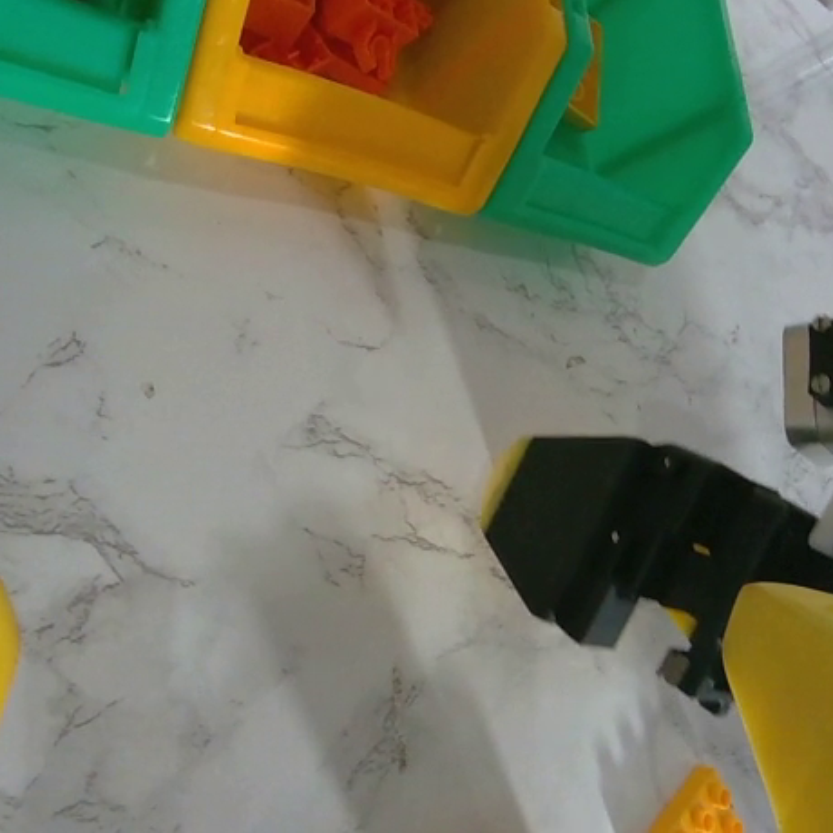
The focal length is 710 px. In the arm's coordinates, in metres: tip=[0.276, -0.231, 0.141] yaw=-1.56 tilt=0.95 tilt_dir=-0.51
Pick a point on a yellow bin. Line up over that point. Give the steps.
Yellow bin: pixel (435, 140)
Going straight down, the gripper lands at: (104, 597)
Gap right in the picture ≈ 0.084 m
Gap up in the picture ≈ 0.154 m
Picture right, in the arm's axes = (cos(yaw), sin(yaw)) = (cos(-1.56), sin(-1.56)) = (0.011, -1.000)
Picture up, in the arm's axes = (-sin(yaw), cos(yaw)) = (1.000, 0.011)
Move = gap right × picture right + gap up × picture up = 0.084 × (0.011, -1.000) + 0.154 × (1.000, 0.011) = (0.155, -0.082) m
Goal = tip + move = (0.276, -0.231) + (0.155, -0.082) = (0.431, -0.313) m
Length of the move = √(0.155² + (-0.082)²) = 0.175 m
Lined up already (within 0.02 m)? 0.175 ≥ 0.02, so no
